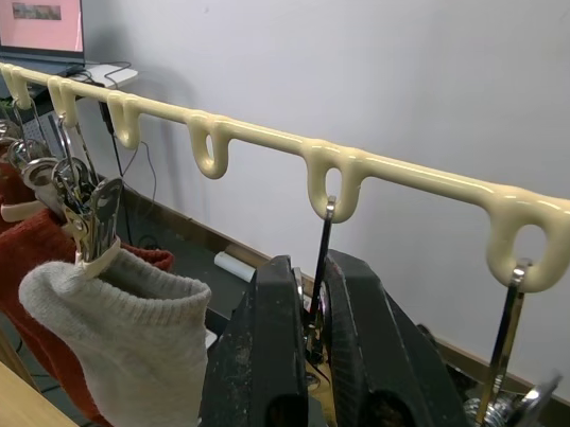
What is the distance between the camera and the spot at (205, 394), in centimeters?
6.3
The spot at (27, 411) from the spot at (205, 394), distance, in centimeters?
32.4
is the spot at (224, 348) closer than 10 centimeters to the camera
yep
